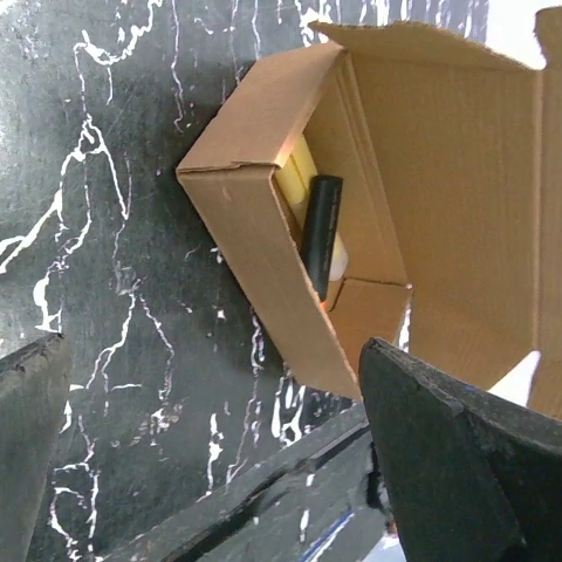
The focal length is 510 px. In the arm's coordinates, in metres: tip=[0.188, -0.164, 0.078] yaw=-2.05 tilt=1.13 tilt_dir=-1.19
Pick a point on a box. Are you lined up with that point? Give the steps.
Box: at (521, 170)
Going straight down, the gripper lands at: (70, 320)
Gap right in the image ≈ 0.131 m
Gap up in the image ≈ 0.059 m
Image right, in the arm's axes = (cos(yaw), sin(yaw)) = (cos(-2.05), sin(-2.05)) = (-0.461, -0.887)
Image up, in the arm's axes = (-sin(yaw), cos(yaw)) = (0.887, -0.461)
Move = gap right · image right + gap up · image up = 0.131 · (-0.461, -0.887) + 0.059 · (0.887, -0.461) = (-0.008, -0.143) m
Target = tip + move = (0.188, -0.164) + (-0.008, -0.143) = (0.180, -0.307) m
Distance to move = √((-0.008)² + (-0.143)²) = 0.143 m
Lined up (within 0.02 m)? 0.143 ≥ 0.02, so no
